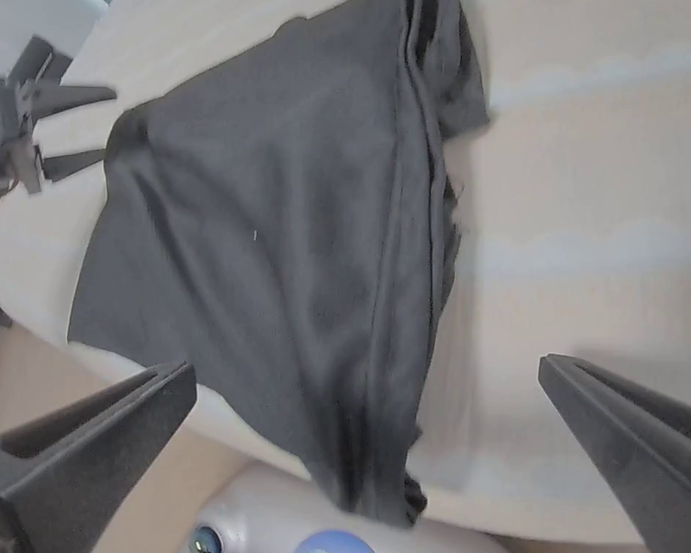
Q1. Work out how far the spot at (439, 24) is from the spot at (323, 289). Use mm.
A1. 131 millimeters

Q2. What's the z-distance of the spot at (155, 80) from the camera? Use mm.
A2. 366 millimeters

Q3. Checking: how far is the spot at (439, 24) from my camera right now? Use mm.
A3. 146 millimeters

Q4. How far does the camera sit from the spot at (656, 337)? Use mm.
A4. 101 millimeters

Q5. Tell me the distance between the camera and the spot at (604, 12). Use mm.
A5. 123 millimeters

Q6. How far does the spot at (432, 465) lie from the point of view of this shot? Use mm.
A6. 136 millimeters

